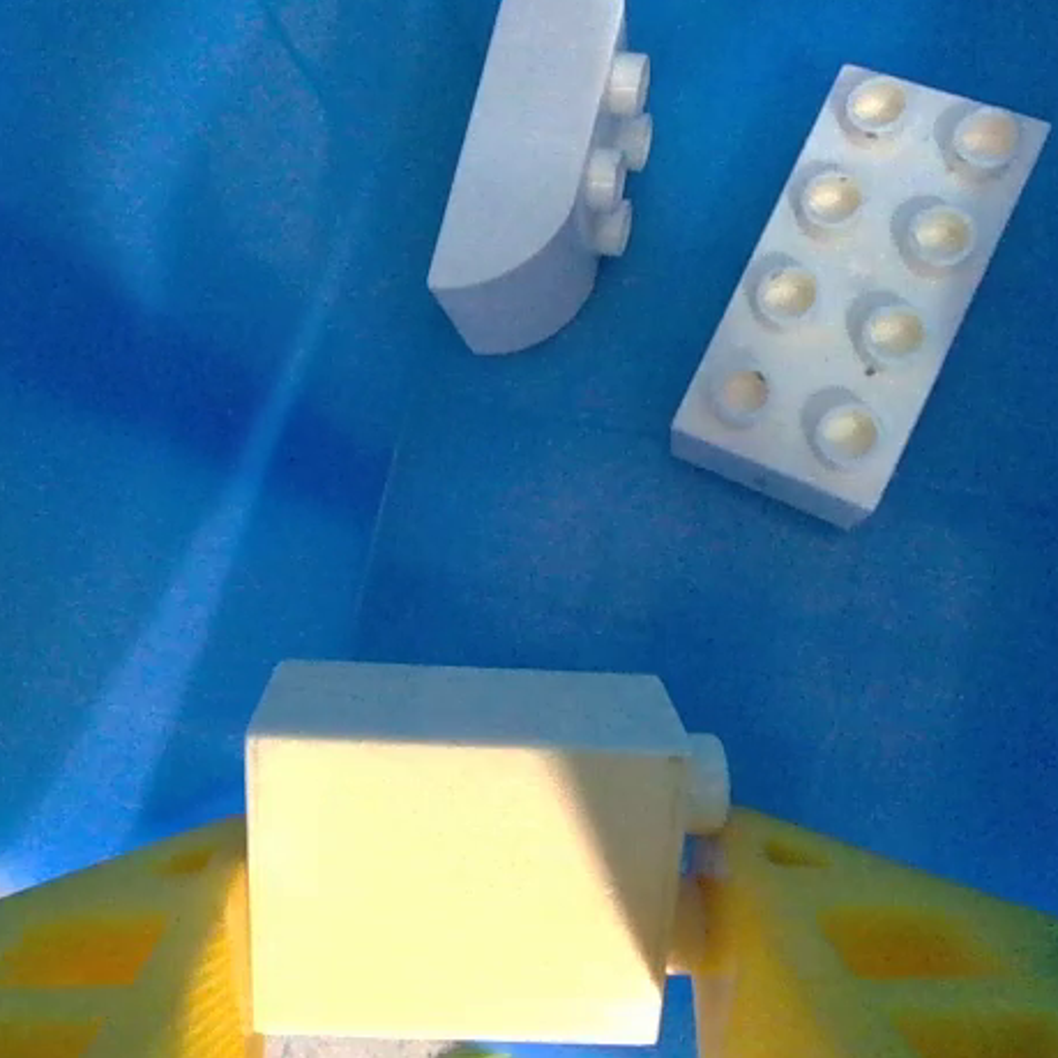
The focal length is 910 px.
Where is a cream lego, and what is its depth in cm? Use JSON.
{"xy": [462, 821], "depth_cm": 7.7}
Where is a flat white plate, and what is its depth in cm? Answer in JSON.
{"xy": [858, 289], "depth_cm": 13.3}
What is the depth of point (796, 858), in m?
0.079
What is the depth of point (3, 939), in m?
0.067
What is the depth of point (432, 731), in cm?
7.7
